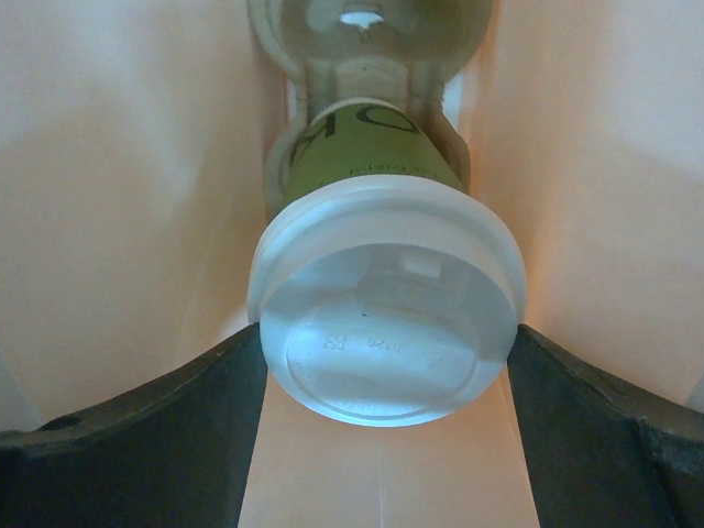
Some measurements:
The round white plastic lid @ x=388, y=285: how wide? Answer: It measures about 8.0 cm.
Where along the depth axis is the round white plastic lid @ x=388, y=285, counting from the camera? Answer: It's about 12.8 cm away.
